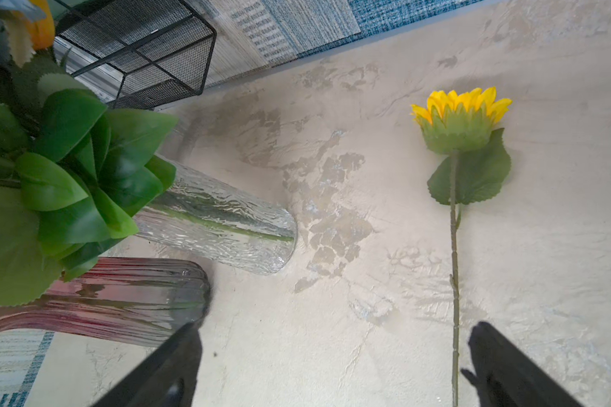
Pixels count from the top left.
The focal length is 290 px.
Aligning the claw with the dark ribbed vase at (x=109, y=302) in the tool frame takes 24.3 centimetres left and 15.8 centimetres down.
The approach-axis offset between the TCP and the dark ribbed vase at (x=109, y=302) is 15.5 centimetres.
